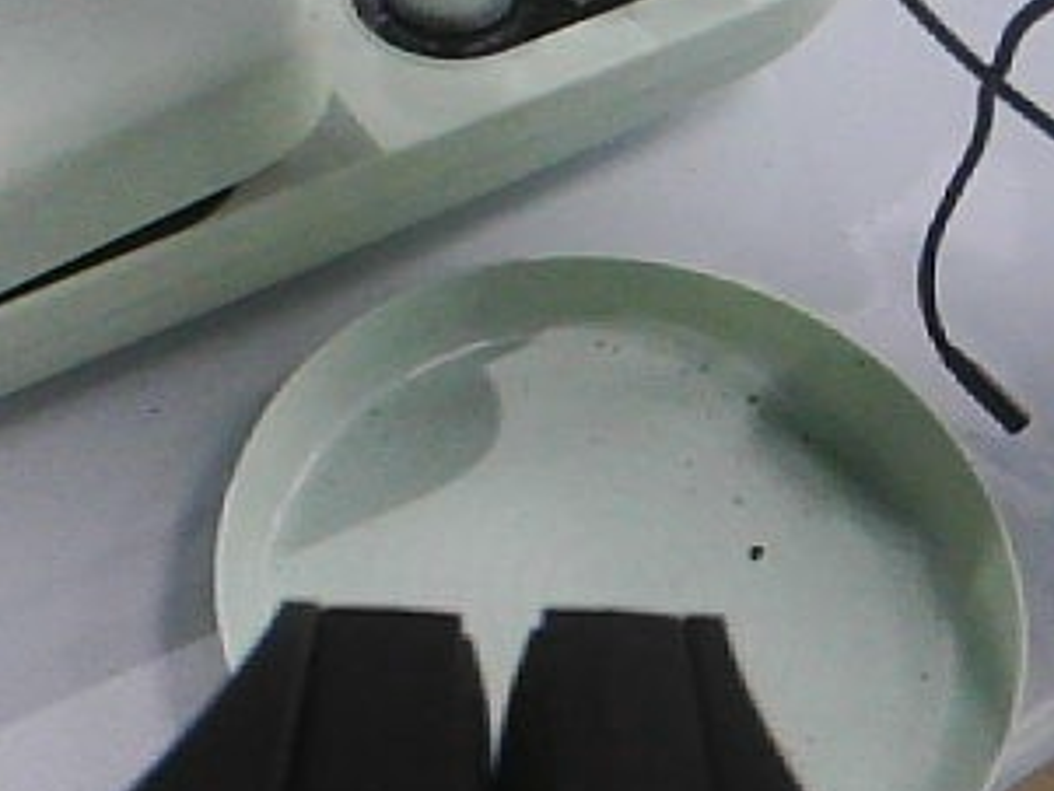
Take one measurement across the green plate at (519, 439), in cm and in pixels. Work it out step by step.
Actual size ≈ 18.4 cm
Edge pixels: (273, 396), (1022, 664)
Size in pixels = sqrt((1022 - 273)^2 + (664 - 396)^2) = 796 px
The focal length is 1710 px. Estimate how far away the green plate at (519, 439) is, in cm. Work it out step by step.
Depth = focal length * actual size / size in pixels = 1710 * 18.4 / 796 = 39.5 cm
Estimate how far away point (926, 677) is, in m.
0.397
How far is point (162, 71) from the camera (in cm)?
36.4
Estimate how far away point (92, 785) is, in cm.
37.1
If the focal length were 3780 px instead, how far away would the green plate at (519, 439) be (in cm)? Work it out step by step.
Depth = focal length * actual size / size in pixels = 3780 * 18.4 / 796 = 87.4 cm
